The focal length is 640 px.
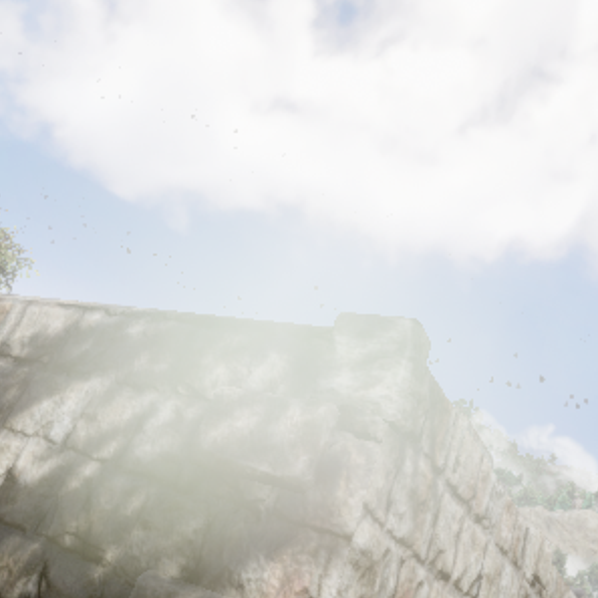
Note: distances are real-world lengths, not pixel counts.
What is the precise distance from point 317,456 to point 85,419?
58.3 inches

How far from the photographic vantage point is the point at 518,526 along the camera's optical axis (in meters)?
4.75

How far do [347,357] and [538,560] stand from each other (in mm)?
3323

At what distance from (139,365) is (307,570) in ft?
5.17

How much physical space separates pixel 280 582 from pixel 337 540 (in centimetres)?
27

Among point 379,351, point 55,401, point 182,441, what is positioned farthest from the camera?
point 55,401

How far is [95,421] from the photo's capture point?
11.9 ft

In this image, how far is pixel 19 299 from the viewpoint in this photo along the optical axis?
183 inches

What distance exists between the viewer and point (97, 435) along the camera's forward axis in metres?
3.55

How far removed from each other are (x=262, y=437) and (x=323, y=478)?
346 mm

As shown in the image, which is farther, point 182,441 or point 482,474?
point 482,474

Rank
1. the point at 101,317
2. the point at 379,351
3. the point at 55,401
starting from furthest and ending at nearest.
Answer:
the point at 101,317 → the point at 55,401 → the point at 379,351

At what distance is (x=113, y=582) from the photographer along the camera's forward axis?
9.85 feet

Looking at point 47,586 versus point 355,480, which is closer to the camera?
point 355,480

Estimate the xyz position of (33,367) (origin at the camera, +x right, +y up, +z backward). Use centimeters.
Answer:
(-161, -41, -413)

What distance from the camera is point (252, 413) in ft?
10.1

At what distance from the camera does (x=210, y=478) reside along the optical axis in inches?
121

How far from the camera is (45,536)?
333cm

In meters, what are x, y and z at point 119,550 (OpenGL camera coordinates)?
(-0.79, -1.12, -3.08)

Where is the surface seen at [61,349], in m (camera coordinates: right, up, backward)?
(-1.44, -0.30, -4.11)

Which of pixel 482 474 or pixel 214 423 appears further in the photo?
pixel 482 474

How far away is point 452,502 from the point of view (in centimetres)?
358

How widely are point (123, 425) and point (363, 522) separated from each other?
143cm
